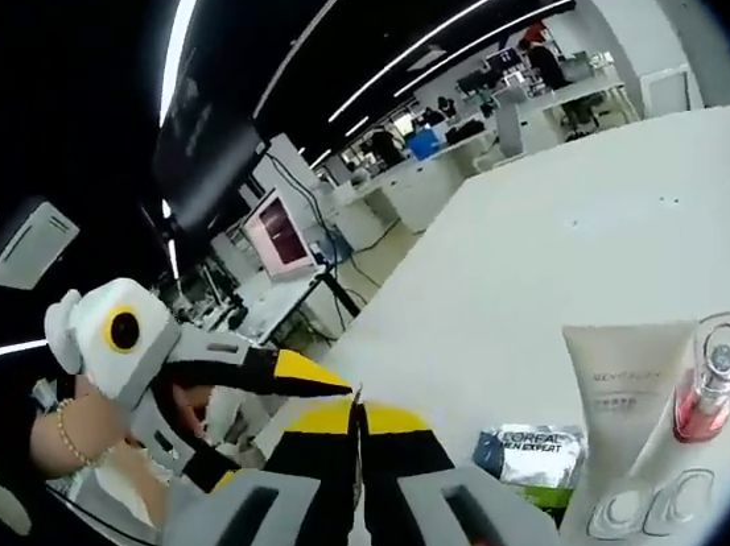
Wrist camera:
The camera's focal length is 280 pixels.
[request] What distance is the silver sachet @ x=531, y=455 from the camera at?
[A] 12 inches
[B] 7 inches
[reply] [B]
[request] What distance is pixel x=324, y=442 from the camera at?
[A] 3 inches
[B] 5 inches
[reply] [A]
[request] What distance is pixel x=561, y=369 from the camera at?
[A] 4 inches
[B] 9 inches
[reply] [B]
